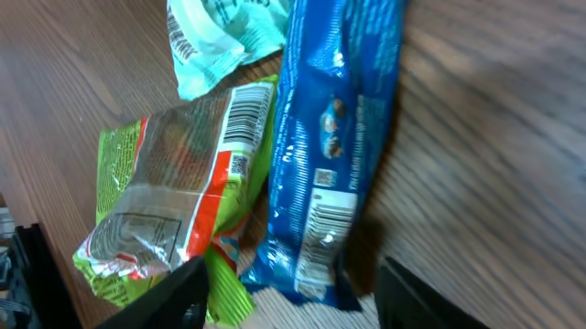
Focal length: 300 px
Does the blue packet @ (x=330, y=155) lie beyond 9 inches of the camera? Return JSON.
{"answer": false}
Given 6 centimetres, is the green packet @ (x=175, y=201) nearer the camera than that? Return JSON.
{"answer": false}
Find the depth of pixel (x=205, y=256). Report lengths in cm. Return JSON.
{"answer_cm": 14.2}
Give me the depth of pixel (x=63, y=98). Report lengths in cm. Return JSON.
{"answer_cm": 30.0}
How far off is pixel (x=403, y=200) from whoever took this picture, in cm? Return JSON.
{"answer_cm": 13.0}
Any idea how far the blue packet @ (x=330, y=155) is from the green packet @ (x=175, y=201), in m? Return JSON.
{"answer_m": 0.072}
